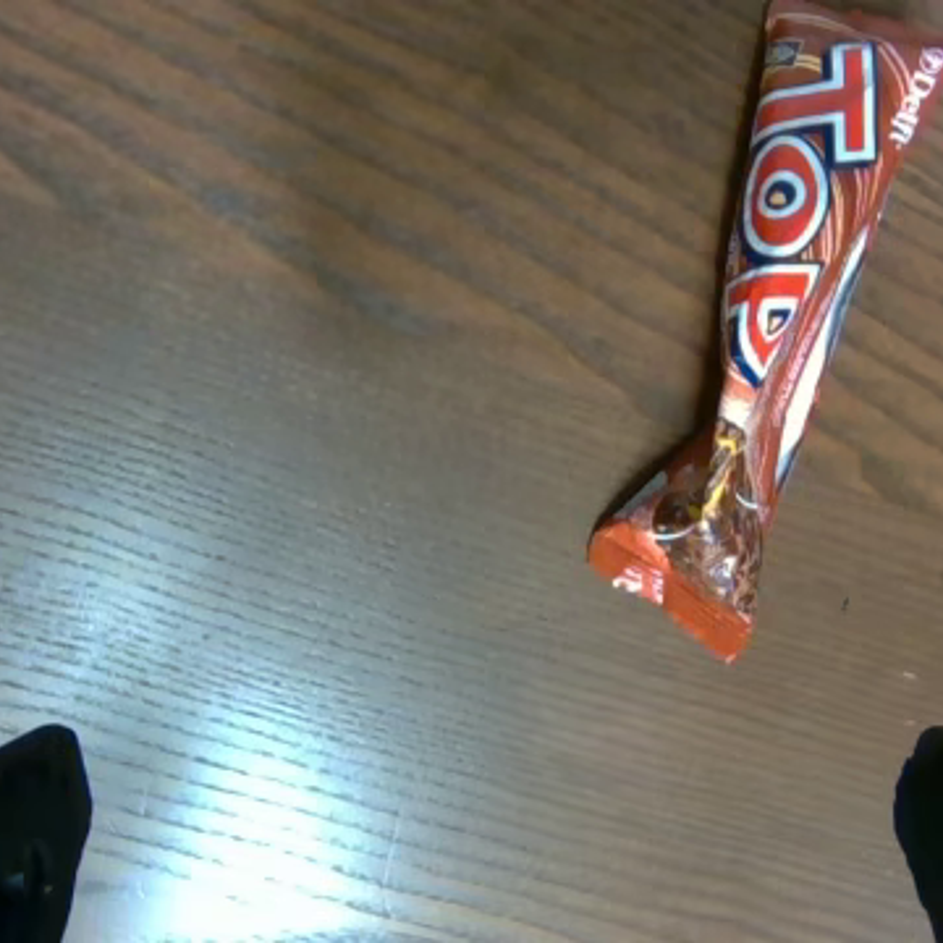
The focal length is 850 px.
**Which way, and how far, should the hand shift sideways to be centered on the brown-and-red snack bar? (in meters) Use a full sentence.**
Measured sideways from the fingers, the position of the brown-and-red snack bar is 0.092 metres right.

**How far ahead of the fingertips is the brown-and-red snack bar, measured along the gripper's pointing direction? (in meters) Use a full sentence.**
Projected onto the approach axis, the distance from the fingertips to the brown-and-red snack bar comes to 0.167 metres.

**Wrist camera view: which way, up or down, to aim the gripper at the brown-and-red snack bar? Use a full sentence.**
Per the wrist feed, pointing the jaws at the brown-and-red snack bar needs a move up.

